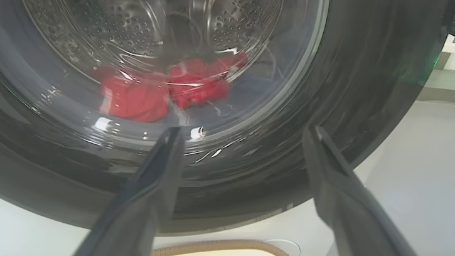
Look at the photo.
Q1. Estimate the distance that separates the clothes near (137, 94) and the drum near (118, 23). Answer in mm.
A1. 82mm

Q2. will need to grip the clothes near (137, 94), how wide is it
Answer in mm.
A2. 72mm

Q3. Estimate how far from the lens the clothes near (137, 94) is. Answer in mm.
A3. 357mm

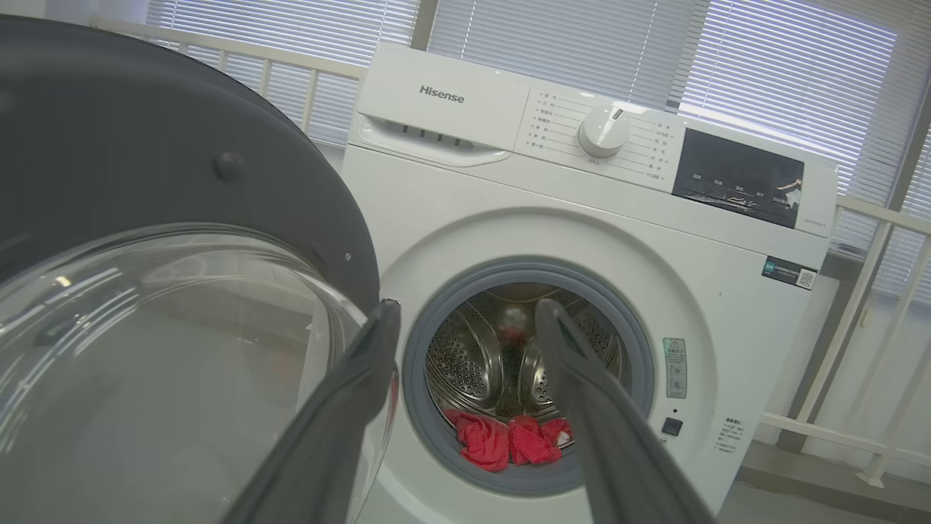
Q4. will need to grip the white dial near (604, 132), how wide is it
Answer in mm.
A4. 62mm

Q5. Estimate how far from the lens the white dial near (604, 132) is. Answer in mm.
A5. 400mm

